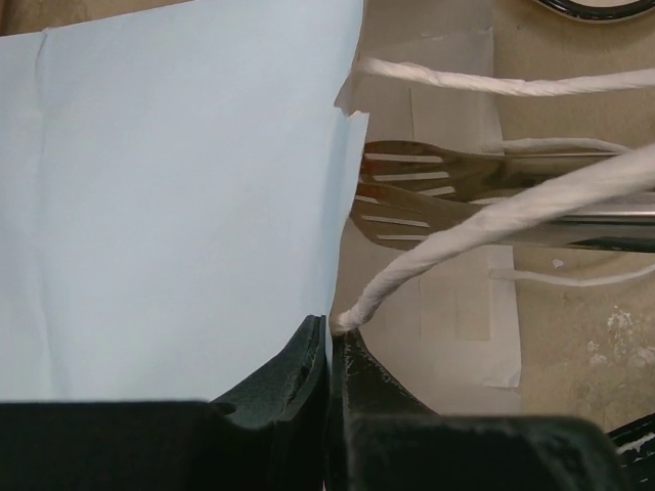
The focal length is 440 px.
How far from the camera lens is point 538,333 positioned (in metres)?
0.250

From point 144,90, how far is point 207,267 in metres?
0.085

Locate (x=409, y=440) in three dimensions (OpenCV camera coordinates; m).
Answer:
(0.006, 0.014, 0.031)

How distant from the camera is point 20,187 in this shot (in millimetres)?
223

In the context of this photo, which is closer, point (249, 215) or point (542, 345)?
point (249, 215)

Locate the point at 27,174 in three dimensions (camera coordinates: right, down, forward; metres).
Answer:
(-0.145, -0.034, 0.221)

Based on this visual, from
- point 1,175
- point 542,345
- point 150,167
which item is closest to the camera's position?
point 150,167

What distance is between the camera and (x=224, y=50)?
0.193m

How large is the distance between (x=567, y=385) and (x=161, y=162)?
248mm

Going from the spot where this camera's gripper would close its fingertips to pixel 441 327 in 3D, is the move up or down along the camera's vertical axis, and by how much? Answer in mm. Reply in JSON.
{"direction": "down", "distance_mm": 25}

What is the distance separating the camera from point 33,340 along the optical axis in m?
0.225

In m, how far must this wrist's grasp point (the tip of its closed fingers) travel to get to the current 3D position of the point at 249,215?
0.066

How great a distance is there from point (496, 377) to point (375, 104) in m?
0.184

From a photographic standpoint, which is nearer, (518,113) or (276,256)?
(276,256)

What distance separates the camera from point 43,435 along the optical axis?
33mm

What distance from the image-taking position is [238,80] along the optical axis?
19.1 centimetres

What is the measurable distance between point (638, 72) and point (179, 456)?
0.950 ft

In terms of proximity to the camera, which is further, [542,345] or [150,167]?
[542,345]

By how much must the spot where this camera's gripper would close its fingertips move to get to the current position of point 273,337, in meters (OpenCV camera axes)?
(-0.024, 0.012, 0.034)

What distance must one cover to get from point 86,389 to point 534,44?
0.987ft

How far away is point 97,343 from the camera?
0.699 ft

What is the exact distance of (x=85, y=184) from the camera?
0.699ft

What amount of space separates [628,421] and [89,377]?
28.6cm

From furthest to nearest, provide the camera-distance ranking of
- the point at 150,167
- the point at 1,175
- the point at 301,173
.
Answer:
the point at 1,175
the point at 150,167
the point at 301,173

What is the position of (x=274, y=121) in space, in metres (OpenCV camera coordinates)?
(-0.022, -0.052, 0.186)

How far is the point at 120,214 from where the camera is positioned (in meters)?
0.208

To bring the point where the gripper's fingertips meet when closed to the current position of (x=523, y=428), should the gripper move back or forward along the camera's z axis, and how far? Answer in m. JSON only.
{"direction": "back", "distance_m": 0.117}
